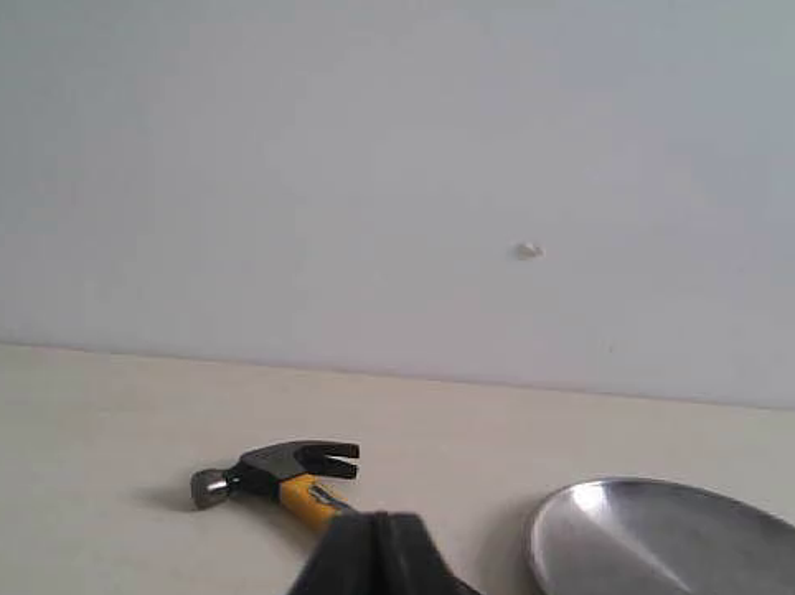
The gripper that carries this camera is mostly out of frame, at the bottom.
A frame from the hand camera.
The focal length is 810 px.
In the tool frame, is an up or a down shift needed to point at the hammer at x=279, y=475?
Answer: down
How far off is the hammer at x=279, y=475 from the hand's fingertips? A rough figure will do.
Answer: about 40 cm
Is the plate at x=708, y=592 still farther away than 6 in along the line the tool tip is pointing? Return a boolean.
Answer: true
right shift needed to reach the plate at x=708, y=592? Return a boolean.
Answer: true
